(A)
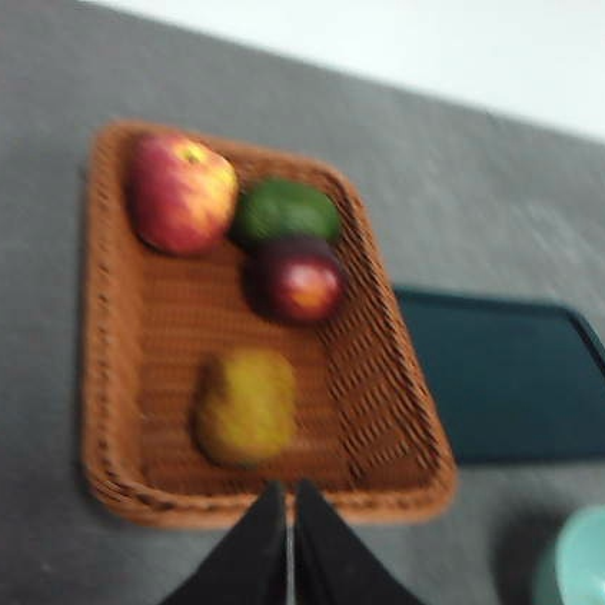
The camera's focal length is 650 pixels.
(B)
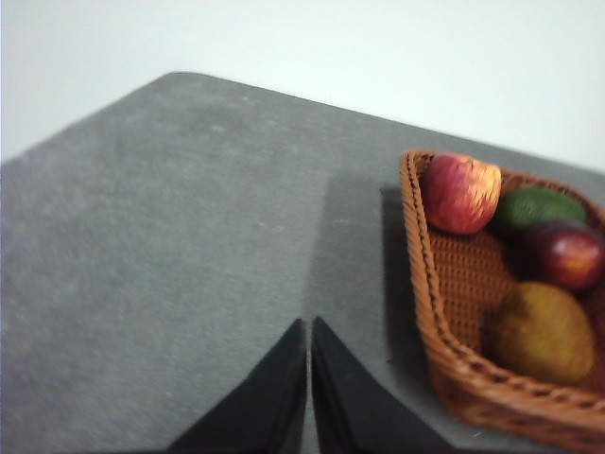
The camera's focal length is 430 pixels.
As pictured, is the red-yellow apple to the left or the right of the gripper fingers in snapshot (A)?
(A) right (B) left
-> (B)
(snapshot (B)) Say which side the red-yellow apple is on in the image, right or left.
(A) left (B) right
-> (B)
